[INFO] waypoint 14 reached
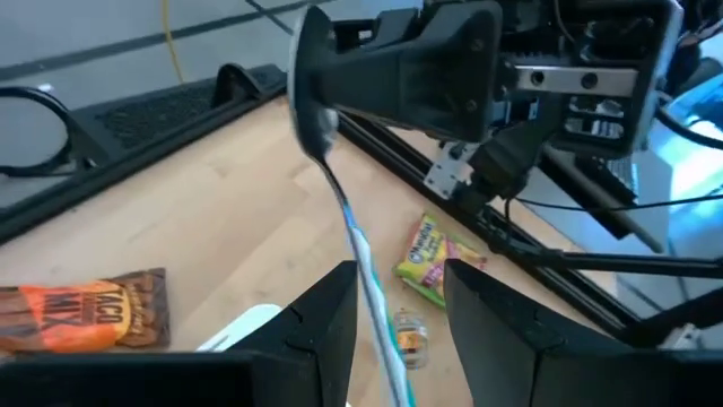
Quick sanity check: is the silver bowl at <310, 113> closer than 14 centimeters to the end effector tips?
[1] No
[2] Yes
[2]

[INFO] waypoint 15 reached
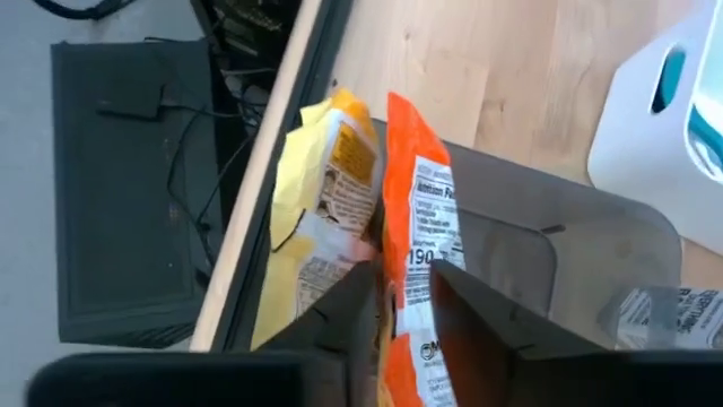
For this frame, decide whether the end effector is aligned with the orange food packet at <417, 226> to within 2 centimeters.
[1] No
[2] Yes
[2]

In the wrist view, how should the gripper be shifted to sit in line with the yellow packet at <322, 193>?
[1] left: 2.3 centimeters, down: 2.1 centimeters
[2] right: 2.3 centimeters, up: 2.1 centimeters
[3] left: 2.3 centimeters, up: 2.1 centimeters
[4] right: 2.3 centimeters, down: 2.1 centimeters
[3]

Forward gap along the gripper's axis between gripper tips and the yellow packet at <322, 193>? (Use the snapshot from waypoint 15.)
0.9 centimeters

